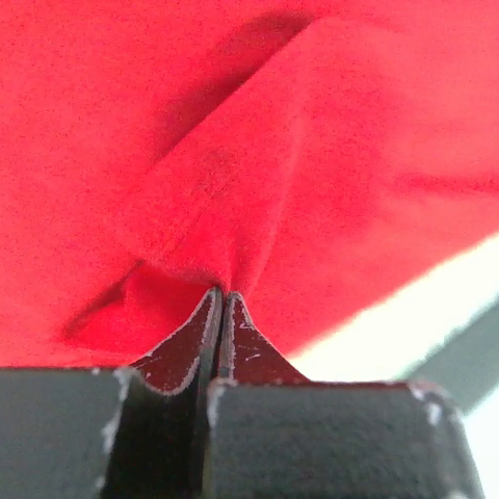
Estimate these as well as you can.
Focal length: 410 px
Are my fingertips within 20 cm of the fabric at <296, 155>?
Yes
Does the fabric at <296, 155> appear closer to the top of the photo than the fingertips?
Yes
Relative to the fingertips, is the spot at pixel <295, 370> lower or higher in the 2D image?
Lower
